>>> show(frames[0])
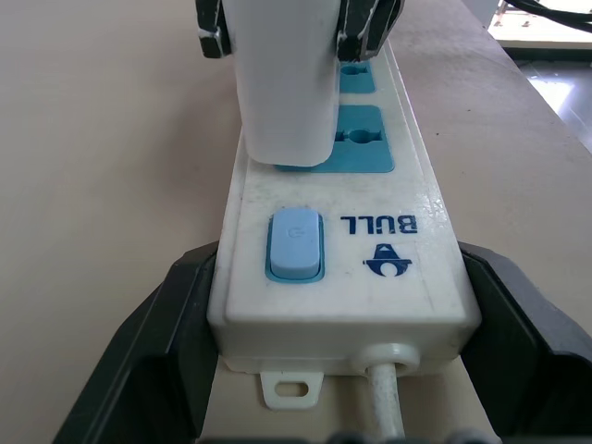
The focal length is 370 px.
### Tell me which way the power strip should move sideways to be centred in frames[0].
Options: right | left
left

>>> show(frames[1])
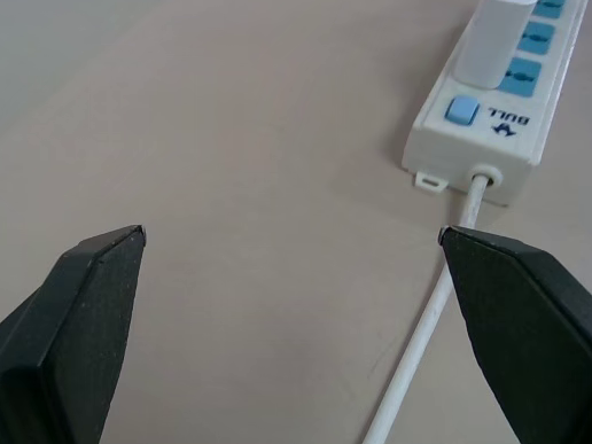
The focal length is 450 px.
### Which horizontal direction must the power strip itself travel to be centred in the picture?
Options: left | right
left

